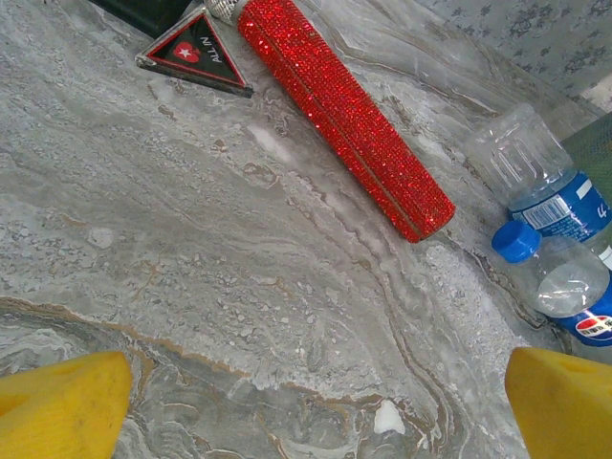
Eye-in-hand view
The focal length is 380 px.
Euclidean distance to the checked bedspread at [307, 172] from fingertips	No checked bedspread in view.
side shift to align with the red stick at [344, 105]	Right 0.02 m.
